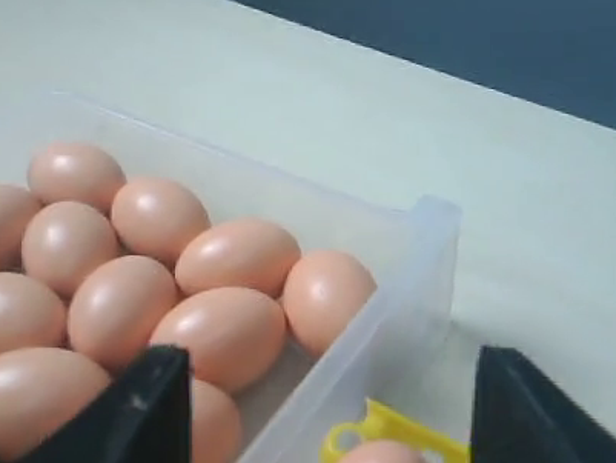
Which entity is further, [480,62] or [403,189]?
[480,62]

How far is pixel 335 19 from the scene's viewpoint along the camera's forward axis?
104.7cm

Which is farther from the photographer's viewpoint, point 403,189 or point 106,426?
point 403,189

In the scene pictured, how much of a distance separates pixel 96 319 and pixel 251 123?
229 millimetres

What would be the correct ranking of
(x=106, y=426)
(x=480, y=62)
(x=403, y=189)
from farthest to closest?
1. (x=480, y=62)
2. (x=403, y=189)
3. (x=106, y=426)

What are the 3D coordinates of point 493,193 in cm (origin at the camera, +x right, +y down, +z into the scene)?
(11.4, -2.3, 45.8)

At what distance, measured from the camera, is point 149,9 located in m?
0.65

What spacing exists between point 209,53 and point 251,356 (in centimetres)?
34.0

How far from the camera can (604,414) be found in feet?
1.11

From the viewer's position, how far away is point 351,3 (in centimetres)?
101.3

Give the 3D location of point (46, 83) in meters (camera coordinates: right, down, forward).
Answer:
(-0.188, -0.107, 0.554)

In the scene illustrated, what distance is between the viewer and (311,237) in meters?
0.36

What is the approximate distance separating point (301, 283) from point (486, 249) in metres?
0.13

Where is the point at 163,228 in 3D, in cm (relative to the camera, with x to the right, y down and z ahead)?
(-7.0, -0.2, 37.0)

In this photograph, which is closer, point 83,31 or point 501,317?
point 501,317

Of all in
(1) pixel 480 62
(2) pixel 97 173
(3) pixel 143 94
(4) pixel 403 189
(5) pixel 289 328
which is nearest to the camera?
(5) pixel 289 328

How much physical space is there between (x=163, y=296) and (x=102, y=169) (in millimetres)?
100

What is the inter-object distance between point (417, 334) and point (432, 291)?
23mm

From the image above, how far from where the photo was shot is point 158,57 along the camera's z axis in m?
0.59

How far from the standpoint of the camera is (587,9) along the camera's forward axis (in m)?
0.79

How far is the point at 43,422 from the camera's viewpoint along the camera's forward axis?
28.9cm

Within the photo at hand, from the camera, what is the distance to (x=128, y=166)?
416 mm

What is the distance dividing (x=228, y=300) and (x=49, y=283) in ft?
0.29
